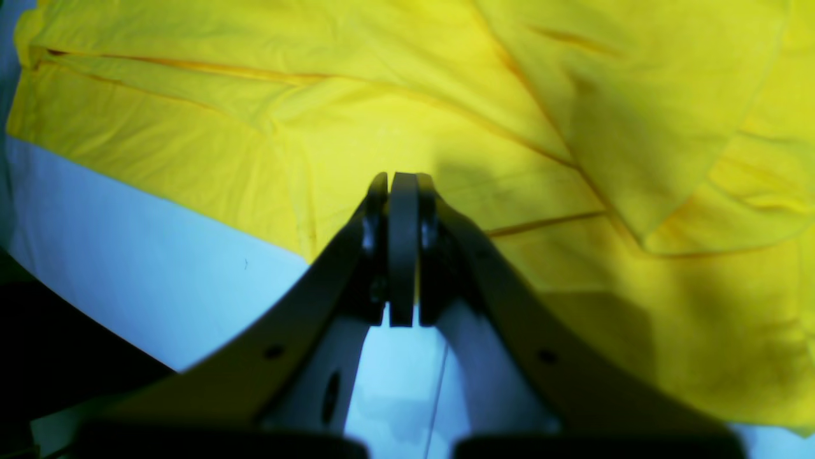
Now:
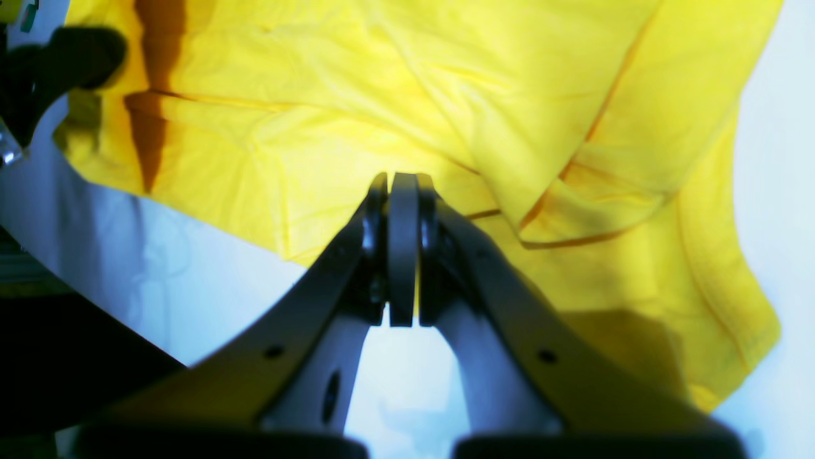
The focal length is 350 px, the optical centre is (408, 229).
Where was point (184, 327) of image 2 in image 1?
[141, 308]
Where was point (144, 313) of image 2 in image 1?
[99, 294]
